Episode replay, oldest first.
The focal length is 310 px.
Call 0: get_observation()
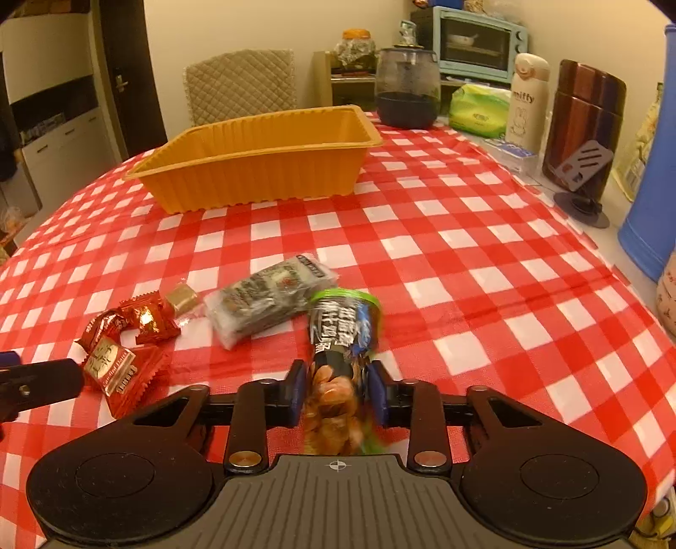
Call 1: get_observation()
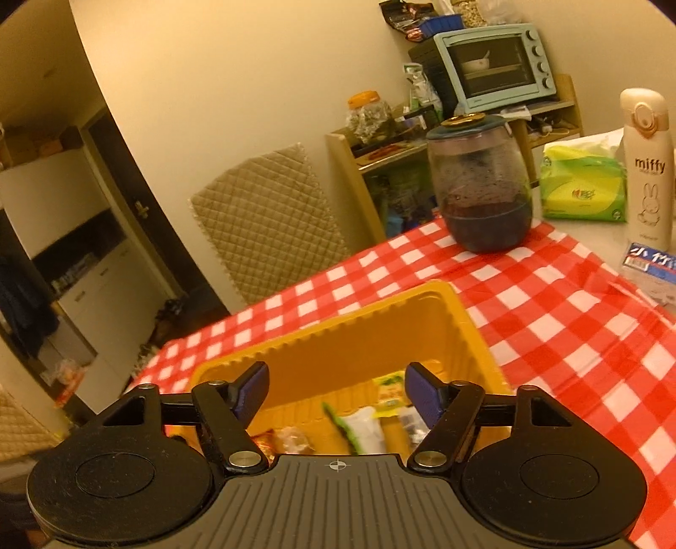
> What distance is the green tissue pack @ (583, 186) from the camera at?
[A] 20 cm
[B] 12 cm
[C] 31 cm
[C]
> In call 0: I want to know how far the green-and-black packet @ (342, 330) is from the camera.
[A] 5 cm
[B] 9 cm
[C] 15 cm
[C]
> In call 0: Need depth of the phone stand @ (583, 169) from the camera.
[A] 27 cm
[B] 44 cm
[A]
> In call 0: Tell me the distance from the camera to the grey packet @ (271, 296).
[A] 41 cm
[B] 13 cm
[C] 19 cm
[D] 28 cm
[C]
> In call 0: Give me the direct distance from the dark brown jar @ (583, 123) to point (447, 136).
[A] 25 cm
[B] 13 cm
[A]
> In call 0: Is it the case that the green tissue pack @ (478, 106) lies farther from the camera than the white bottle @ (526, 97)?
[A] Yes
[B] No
[A]
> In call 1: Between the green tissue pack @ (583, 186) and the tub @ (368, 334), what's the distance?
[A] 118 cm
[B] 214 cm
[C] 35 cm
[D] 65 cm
[C]
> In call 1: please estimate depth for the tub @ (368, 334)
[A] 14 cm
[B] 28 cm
[B]
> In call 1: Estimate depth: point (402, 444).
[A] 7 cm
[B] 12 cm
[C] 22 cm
[C]
